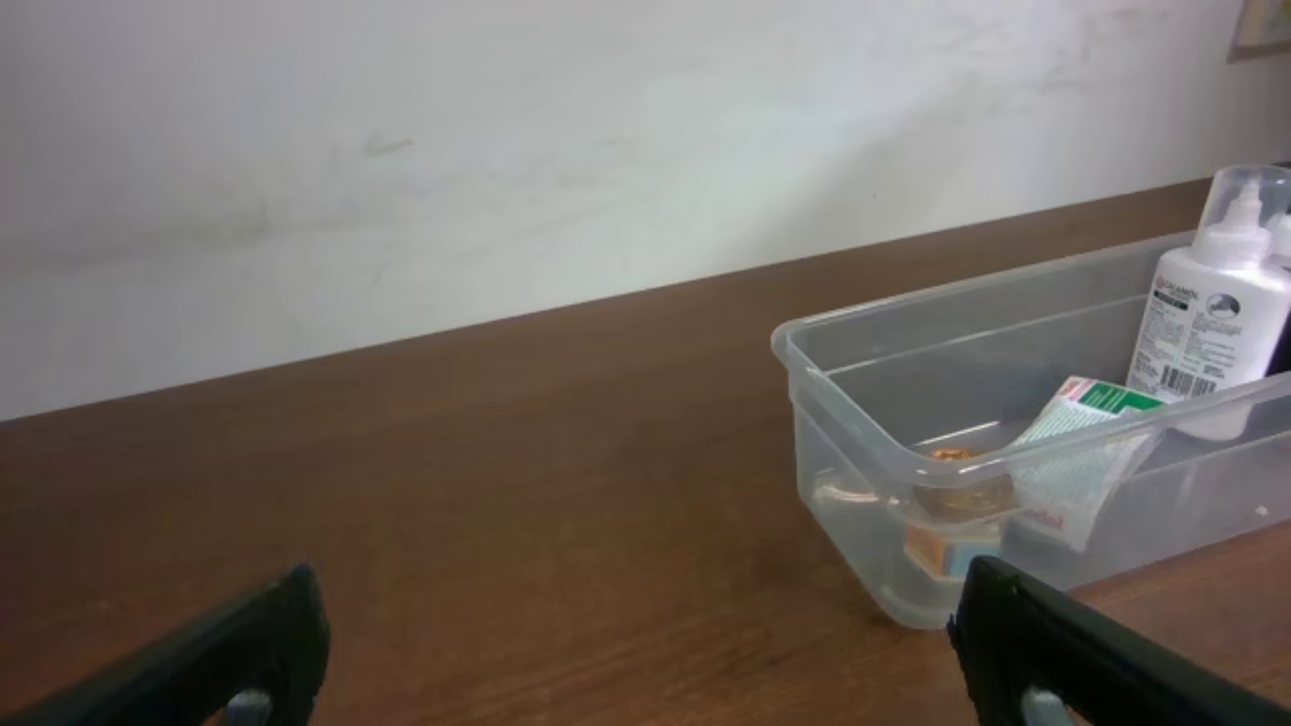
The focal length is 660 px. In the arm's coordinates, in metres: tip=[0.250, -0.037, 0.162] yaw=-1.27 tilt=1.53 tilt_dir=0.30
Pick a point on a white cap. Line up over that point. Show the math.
White cap: pixel (1231, 245)
Going straight down, the gripper lands: below the image
Error right in the image ≈ 0.288 m
Error up in the image ≈ 0.245 m
Image right, in the arm's axes = (cos(yaw), sin(yaw)) = (cos(-1.27), sin(-1.27)) = (0.296, -0.955)
Image up, in the arm's axes = (-sin(yaw), cos(yaw)) = (0.955, 0.296)
Move = error right * image right + error up * image up = 0.288 * (0.296, -0.955) + 0.245 * (0.955, 0.296) = (0.319, -0.203) m
Goal = tip + move = (0.250, -0.037) + (0.319, -0.203) = (0.569, -0.240) m
Distance to move = sqrt(0.319^2 + (-0.203)^2) = 0.378 m
Already lined up (within 0.02 m)? 0.378 >= 0.02, so no
